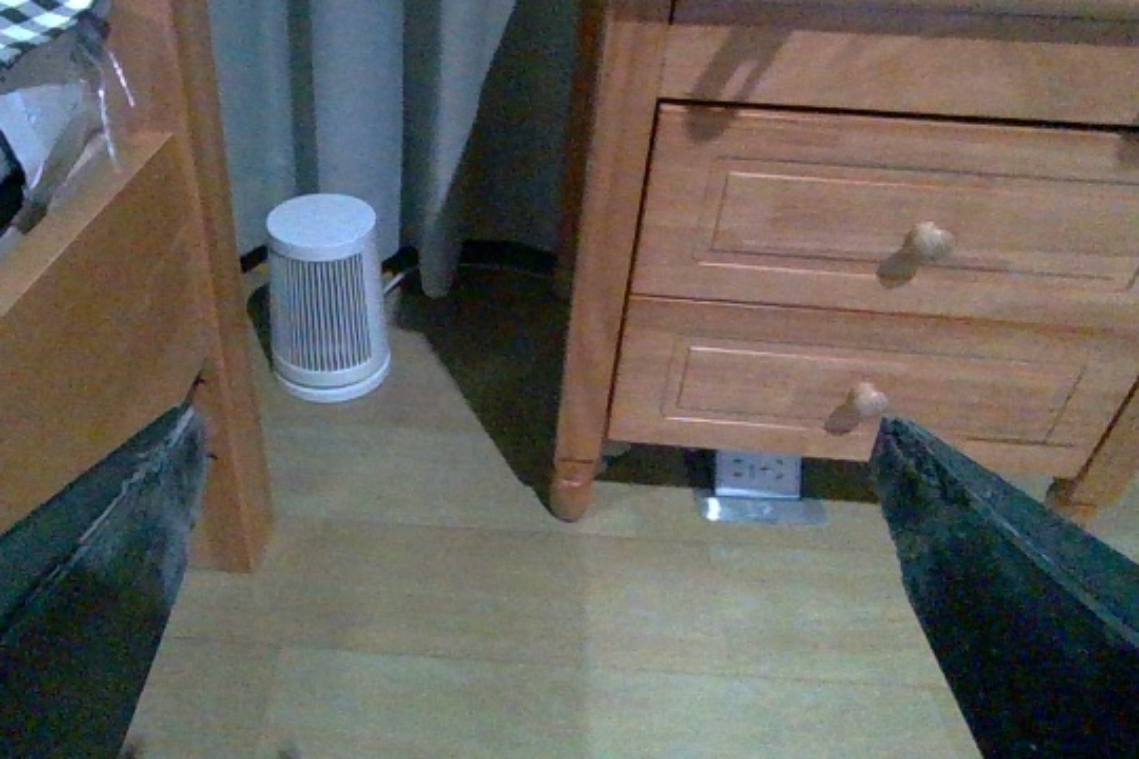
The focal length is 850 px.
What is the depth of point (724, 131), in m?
0.549
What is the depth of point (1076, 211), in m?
0.556
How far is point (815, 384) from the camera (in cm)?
65.3
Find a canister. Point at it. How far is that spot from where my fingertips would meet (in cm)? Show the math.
Where the fingertips would meet: at (537, 442), depth ≈ 10.2 cm
Canister: at (325, 294), depth ≈ 84.3 cm
Forward = object depth - fingertip depth = 84.3 - 10.2 = 74.1 cm
Right of the fingertips ≈ -14.6 cm
Down from the fingertips ≈ 0.8 cm
Distance = sqrt(forward^2 + right^2 + down^2) = sqrt(74.1^2 + (-14.6)^2 + 0.8^2) = 75.5 cm
